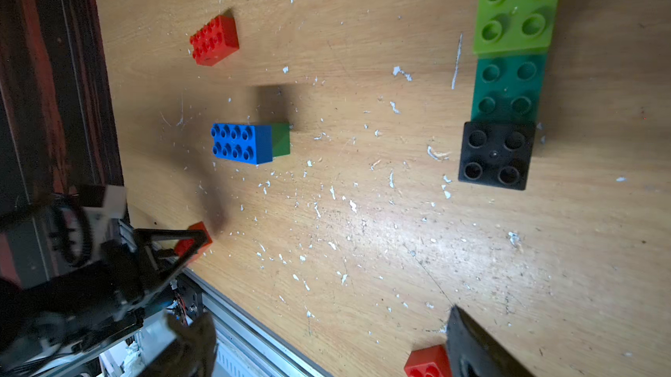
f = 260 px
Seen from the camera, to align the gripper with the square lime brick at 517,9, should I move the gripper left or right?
Right
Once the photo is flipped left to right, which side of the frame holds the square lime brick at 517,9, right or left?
Left
